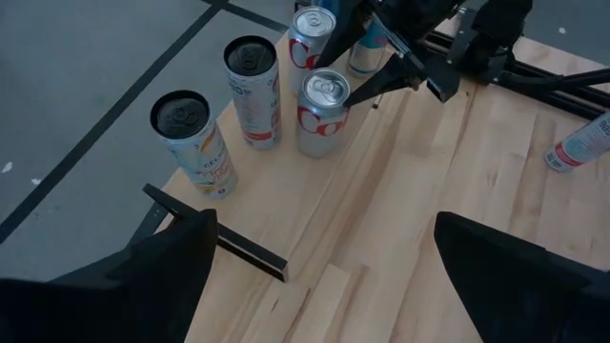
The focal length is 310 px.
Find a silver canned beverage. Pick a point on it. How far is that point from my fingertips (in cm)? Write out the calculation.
Where the fingertips would meet: at (335, 228), depth ≈ 11.0 cm
Silver canned beverage: at (585, 144), depth ≈ 54.5 cm
Forward = object depth − fingertip depth = 54.5 − 11.0 = 43.5 cm
Right of the fingertips ≈ 48.7 cm
Down from the fingertips ≈ -7.3 cm
Distance = √(forward² + right² + down²) = √(43.5² + 48.7² + (-7.3)²) = 65.7 cm
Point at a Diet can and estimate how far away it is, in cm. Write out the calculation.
Position in the image: (325, 90)
Opposite edges: (298, 110), (347, 115)
Size in pixels = √((347 − 298)² + (115 − 110)²) = 49 px
Physical size ≈ 5.8 cm
Distance from the camera = focal length × physical size ÷ size in pixels = 310 × 5.8 ÷ 49 = 36.7 cm
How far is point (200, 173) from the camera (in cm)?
33.8
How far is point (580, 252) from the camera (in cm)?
55.2
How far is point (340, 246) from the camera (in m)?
0.540
